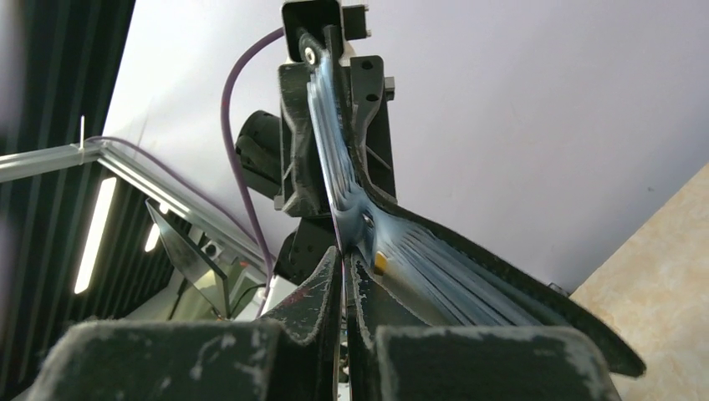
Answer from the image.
Say the depth of the surface at 272,18.
=> 0.606 meters
Report the depth value at the surface at 215,187.
=> 0.757 meters
Between the surface at 215,187 and the surface at 640,347, how far is it?
=> 0.737 meters
What is the depth value of the surface at 584,169?
=> 0.561 meters
If you stretched a string from the surface at 584,169 straight to the surface at 76,45, how long would it be?
=> 2.276 meters
